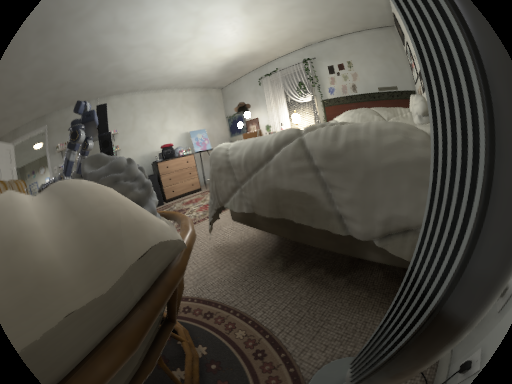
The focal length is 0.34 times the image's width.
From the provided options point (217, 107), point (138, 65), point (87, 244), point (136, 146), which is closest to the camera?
point (87, 244)

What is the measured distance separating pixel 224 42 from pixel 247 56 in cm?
66.6

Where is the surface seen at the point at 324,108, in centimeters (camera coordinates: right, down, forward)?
(102.3, -124.7, 224.8)

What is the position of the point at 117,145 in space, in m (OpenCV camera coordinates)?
(-2.487, -0.835, 2.343)

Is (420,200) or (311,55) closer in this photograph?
(420,200)

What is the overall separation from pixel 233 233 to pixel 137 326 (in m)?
1.380

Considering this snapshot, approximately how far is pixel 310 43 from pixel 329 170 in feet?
9.244

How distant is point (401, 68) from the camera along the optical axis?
4.191 ft

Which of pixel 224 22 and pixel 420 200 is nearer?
pixel 420 200

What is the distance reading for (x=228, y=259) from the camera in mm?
1091

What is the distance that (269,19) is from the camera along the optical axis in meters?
1.364

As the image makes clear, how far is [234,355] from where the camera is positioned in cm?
44.1

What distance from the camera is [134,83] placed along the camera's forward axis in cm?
212.5

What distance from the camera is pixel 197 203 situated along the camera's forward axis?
8.092 feet

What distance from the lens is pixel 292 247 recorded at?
1112mm

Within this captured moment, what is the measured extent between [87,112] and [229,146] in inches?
39.39

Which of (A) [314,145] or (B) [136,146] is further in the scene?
(B) [136,146]

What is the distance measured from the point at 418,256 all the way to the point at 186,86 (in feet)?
13.736

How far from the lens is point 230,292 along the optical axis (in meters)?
0.797

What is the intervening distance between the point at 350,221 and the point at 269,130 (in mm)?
3030

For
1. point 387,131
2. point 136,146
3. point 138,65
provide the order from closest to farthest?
point 387,131
point 138,65
point 136,146

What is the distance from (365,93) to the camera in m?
1.740

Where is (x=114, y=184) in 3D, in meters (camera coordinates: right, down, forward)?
(-0.286, -0.015, 0.269)
